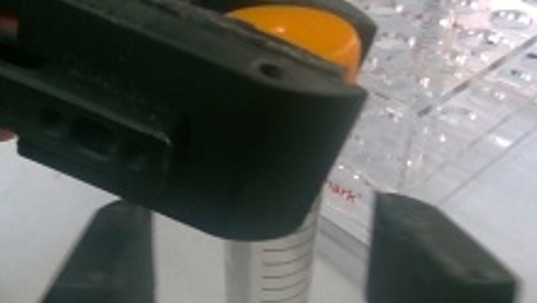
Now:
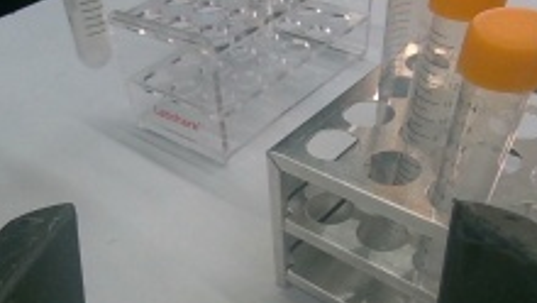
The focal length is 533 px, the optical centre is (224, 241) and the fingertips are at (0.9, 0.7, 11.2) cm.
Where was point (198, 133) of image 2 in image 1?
[357, 208]
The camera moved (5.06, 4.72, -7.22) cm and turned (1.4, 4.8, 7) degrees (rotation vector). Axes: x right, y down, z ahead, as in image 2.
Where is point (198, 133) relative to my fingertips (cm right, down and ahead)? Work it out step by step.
In image 1: (357, 208)
Lens distortion: small
With the camera's turn undone = (357, 208) rotated by (-1.4, -4.8, -7) degrees = (306, 209)
Disparity in x = 306 − 198 = 108 px
Pixels from centre = 306 − 224 = 82 px
Depth = (focal length × move right − pixels from centre × move ahead) / disparity = (533 × 5.06 − 82 × (-7.22)) / 108 = (2696.98 − (-592.04)) / 108 = 3289.02 / 108 = 30.5 cm
Right of the camera = (x − centre x) × depth / focal length = (198 − 224) × 30.5 / 533 = -1.5 cm
Down from the camera = (y − centre y) × depth / focal length = (133 − 241) × 30.5 / 533 = -6.2 cm
Offset = (right, down, depth) − fingertips = (-1.5, -6.2, 30.5) − (0.9, 0.7, 11.2) = (-2.4, -6.9, 19.3) cm
Between the fingers? no
